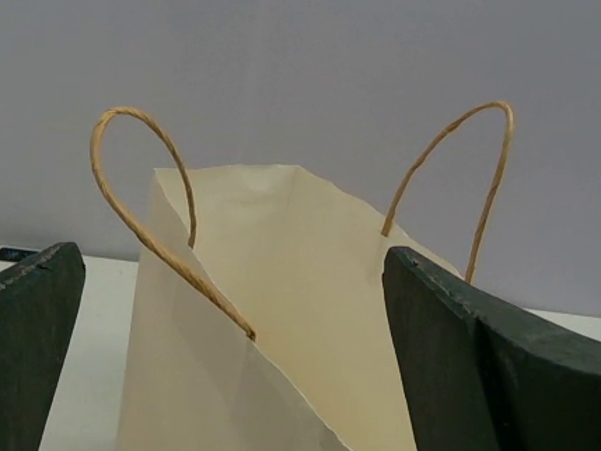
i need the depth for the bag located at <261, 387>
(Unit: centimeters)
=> 23.1
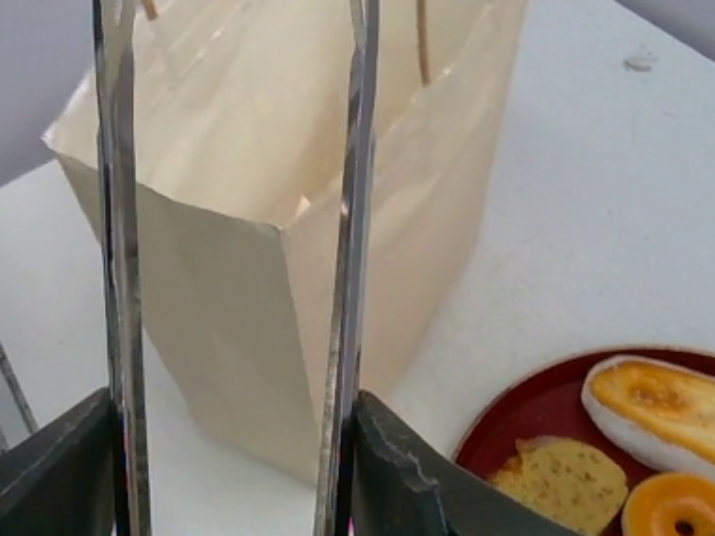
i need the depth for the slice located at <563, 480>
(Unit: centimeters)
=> 49.4
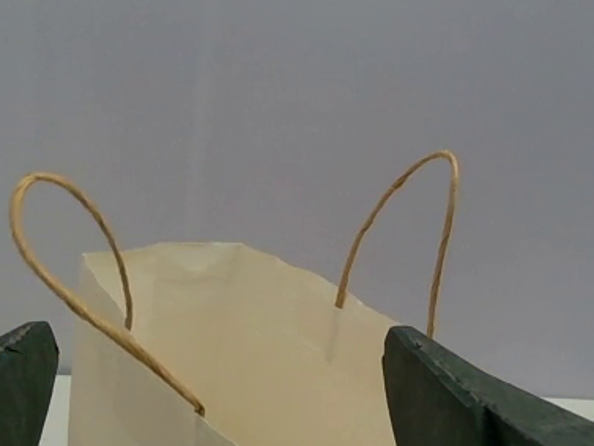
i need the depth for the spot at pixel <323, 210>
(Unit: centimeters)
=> 75.6
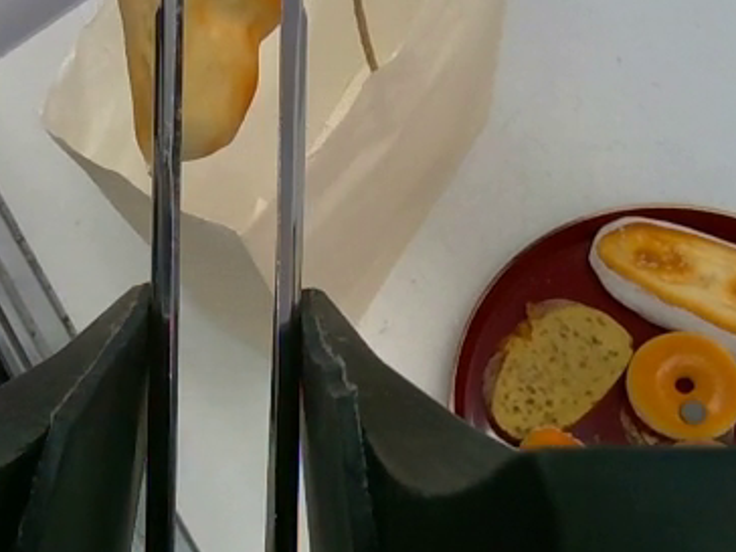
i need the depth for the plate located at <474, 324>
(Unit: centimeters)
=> 59.0
